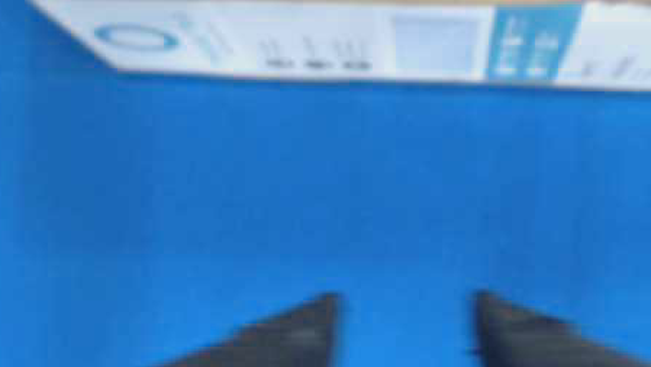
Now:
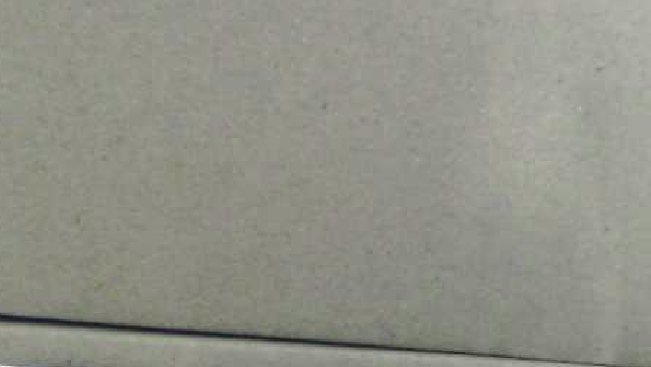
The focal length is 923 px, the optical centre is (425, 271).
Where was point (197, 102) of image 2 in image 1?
out of view
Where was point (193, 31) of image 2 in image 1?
out of view
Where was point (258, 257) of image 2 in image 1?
out of view
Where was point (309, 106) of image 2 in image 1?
out of view
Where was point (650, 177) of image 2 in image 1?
out of view
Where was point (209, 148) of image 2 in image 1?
out of view
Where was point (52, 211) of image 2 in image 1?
out of view
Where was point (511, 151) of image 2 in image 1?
out of view
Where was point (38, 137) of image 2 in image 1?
out of view
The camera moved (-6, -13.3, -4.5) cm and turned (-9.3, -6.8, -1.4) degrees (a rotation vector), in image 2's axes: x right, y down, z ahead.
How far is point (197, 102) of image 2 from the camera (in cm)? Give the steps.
In image 1: out of view, so can't triangulate
Depth ≈ 10.0 cm
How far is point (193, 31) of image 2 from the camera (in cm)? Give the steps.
In image 1: out of view, so can't triangulate
Depth ≈ 9.8 cm
